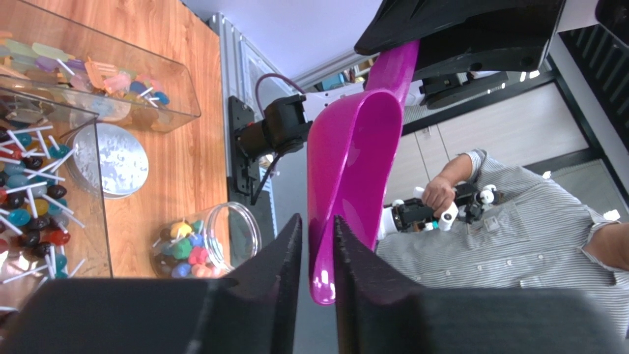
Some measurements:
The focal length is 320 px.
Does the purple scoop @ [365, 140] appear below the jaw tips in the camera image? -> No.
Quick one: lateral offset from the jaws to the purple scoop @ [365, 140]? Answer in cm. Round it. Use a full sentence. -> The TCP must translate sideways to align with the purple scoop @ [365, 140], by 3 centimetres right.
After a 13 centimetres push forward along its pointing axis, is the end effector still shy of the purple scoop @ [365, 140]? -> No.
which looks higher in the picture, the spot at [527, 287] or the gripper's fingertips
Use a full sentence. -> In the picture, the gripper's fingertips appear higher than the spot at [527, 287].
